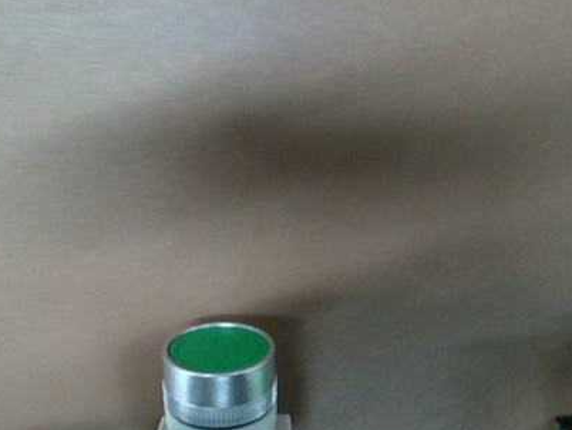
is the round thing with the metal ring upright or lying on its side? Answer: upright
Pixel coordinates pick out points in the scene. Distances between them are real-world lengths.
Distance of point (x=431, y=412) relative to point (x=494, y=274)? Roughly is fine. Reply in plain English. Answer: About 5 cm.
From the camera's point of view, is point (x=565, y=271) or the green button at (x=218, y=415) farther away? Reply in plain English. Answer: Point (x=565, y=271), it's more distant.
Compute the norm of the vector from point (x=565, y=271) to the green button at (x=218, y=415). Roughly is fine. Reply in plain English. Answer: That's roughly 10 cm.
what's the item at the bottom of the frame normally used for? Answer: pressing to start or switch on equipment
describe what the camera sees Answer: A green push button with a silver metal ring stands at the bottom of the frame against a plain brownish surface with soft shadows, and a bit of something dark shows in the bottom right corner.
